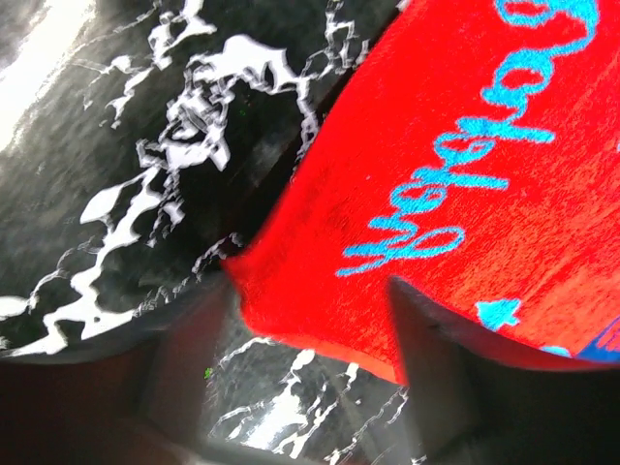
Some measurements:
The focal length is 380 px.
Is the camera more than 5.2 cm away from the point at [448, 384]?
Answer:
Yes.
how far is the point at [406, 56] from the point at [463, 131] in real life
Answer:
4.0 cm.
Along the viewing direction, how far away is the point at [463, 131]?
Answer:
15.1 cm.
